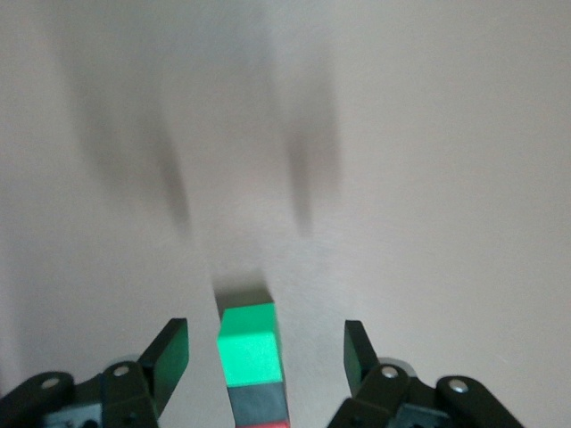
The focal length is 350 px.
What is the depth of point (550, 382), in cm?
24.2
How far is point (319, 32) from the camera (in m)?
0.181
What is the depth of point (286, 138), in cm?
19.6
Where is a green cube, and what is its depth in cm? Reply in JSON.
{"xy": [250, 351], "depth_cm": 17.9}
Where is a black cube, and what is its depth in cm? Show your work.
Position in the image: (260, 405)
Edge pixels: (232, 408), (285, 400)
Size in pixels = sqrt((285 - 232)^2 + (408 - 400)^2) = 54 px
Actual size ≈ 3.0 cm
Depth = focal length * actual size / size in pixels = 350 * 3.0 / 54 = 19.4 cm
